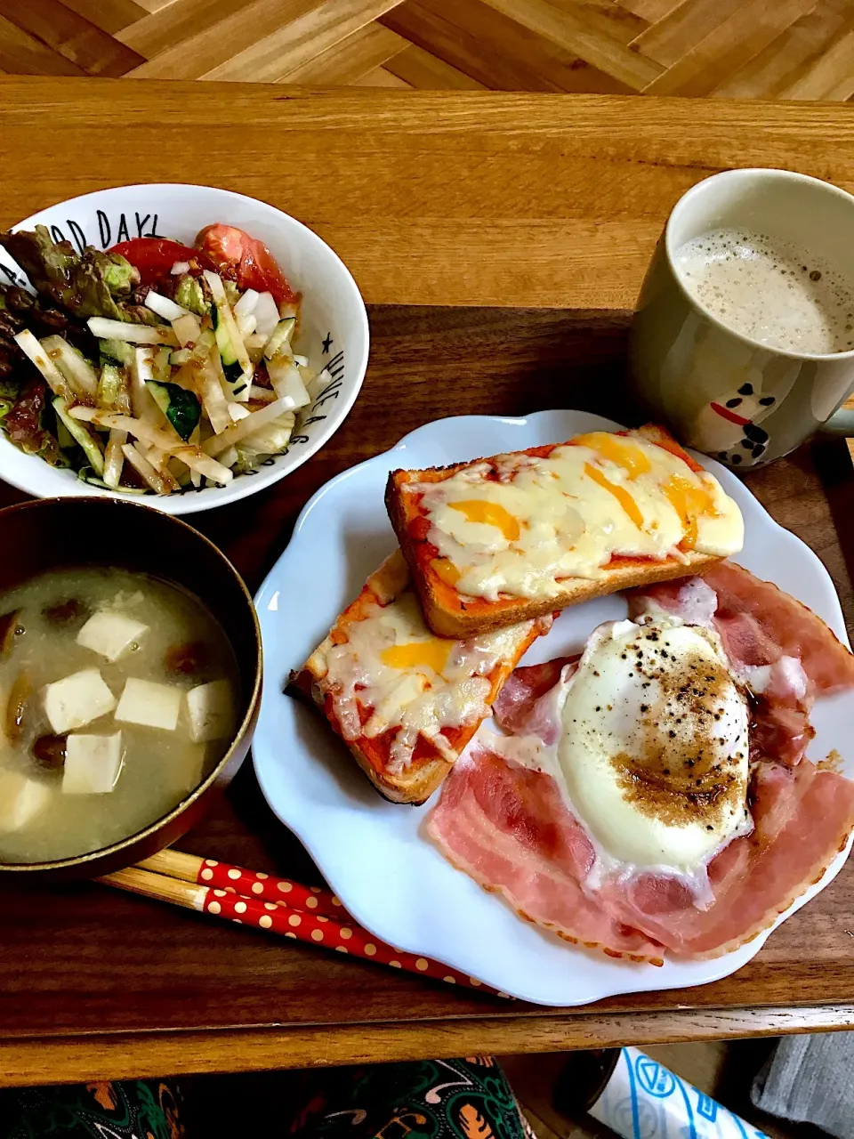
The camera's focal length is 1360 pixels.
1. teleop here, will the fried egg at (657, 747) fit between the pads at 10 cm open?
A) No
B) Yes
B) Yes
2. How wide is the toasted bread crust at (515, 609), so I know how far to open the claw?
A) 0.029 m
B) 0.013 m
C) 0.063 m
C) 0.063 m
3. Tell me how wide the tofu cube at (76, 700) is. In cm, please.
2.2 cm
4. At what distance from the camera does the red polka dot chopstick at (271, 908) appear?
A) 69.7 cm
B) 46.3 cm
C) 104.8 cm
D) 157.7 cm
B) 46.3 cm
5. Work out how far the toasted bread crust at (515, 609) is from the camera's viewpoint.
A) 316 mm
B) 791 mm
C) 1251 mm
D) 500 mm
D) 500 mm
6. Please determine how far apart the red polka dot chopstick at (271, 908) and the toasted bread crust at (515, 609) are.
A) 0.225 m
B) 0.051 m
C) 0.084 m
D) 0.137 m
D) 0.137 m
